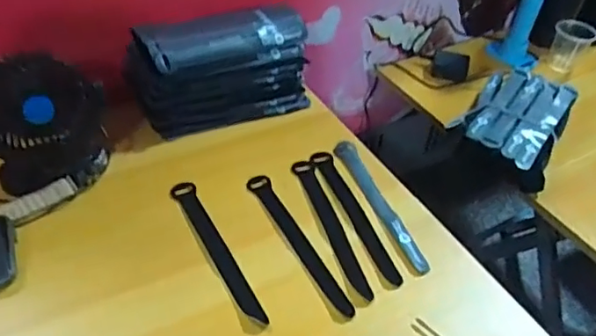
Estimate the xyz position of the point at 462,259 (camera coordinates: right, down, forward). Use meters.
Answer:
(0.170, 0.094, 0.565)

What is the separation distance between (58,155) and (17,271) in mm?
130

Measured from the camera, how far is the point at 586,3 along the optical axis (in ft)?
3.027

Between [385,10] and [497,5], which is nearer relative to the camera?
[385,10]

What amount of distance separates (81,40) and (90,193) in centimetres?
25.9

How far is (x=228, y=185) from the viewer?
610mm

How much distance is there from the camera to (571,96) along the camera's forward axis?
77.2 cm

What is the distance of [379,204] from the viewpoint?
23.67 inches

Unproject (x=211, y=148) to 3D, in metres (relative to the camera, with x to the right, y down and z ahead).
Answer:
(-0.103, -0.024, 0.652)

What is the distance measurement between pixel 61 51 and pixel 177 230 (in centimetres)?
33.8

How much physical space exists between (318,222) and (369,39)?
1.337ft

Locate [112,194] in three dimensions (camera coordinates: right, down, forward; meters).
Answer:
(-0.199, 0.029, 0.588)

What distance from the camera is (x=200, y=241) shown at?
0.550 metres

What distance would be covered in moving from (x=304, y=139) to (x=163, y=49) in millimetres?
197

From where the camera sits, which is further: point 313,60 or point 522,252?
point 522,252

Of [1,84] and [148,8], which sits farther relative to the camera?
[148,8]

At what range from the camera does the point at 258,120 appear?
0.704 meters

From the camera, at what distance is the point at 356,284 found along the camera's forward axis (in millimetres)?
525

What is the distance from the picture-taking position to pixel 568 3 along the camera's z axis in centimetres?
91.2

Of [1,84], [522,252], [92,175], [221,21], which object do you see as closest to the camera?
[1,84]

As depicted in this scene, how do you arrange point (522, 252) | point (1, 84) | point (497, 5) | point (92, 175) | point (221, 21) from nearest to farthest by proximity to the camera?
point (1, 84), point (92, 175), point (221, 21), point (497, 5), point (522, 252)

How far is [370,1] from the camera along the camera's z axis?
82.5 cm

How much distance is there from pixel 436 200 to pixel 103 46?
85.7 cm
